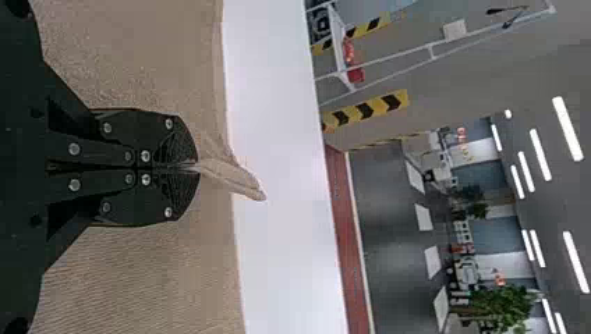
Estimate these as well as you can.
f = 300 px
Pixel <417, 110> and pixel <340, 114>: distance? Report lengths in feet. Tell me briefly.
Just about 1.8 feet.
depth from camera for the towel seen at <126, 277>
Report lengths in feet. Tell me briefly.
0.6 feet, roughly.
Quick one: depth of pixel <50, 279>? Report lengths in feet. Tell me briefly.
Approximately 0.5 feet.
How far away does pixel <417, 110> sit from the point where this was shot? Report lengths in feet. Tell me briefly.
Looks like 7.2 feet.
